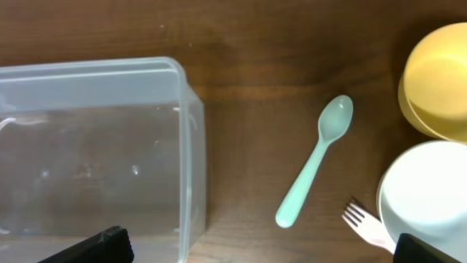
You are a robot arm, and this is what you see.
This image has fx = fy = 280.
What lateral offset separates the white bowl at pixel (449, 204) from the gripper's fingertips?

Around 8.0 inches right.

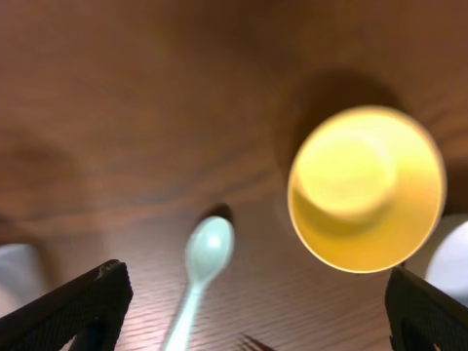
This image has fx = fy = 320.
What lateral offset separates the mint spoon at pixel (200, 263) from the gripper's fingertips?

Around 1.7 inches left.

